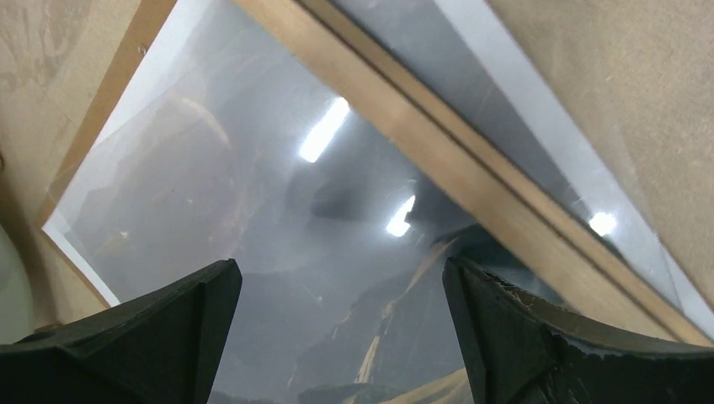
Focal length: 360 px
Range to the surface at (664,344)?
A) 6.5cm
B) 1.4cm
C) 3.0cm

A)

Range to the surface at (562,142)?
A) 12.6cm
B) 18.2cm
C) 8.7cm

A)

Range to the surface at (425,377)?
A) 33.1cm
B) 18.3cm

B)

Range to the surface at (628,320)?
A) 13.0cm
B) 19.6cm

A)

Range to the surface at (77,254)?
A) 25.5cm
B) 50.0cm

A)

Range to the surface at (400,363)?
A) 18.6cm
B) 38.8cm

A)

